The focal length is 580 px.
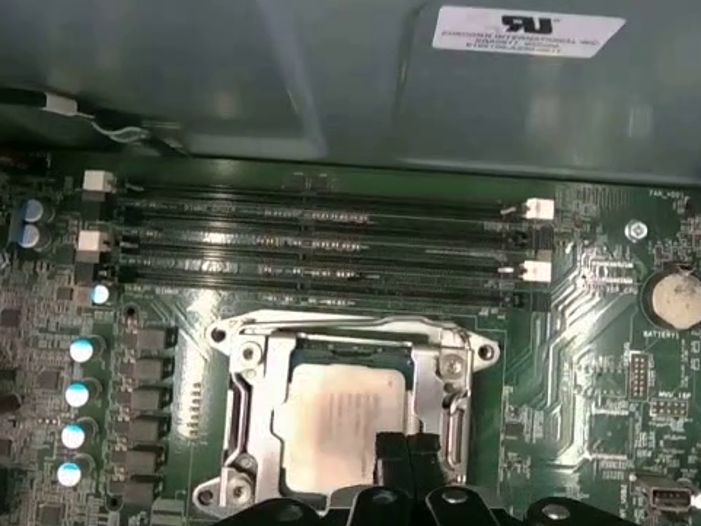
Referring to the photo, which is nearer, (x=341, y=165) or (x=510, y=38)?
(x=510, y=38)

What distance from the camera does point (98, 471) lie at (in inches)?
8.05

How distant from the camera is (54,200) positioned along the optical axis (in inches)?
8.23

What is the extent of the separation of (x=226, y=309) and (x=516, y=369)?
0.340 ft

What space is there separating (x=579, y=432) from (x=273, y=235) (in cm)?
12.7

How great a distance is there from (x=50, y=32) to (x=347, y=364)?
0.130 metres

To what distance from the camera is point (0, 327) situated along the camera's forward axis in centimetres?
20.7

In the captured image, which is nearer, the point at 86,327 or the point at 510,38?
the point at 510,38

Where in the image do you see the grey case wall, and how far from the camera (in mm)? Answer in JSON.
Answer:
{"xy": [343, 54], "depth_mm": 112}

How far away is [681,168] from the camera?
180 millimetres

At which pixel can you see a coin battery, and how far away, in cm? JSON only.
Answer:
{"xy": [674, 303], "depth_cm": 19.6}

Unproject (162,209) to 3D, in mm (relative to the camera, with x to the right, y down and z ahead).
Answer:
(-66, -19, 205)

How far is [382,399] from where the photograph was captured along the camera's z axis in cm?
19.5

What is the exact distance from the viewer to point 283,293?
8.06 inches

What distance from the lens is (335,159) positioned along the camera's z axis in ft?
0.668

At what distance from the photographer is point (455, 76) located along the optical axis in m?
0.118

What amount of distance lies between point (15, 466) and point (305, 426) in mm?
103

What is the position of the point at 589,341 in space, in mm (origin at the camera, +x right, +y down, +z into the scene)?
(84, 28, 202)

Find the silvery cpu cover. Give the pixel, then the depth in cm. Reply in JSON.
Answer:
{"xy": [247, 385], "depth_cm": 20.1}
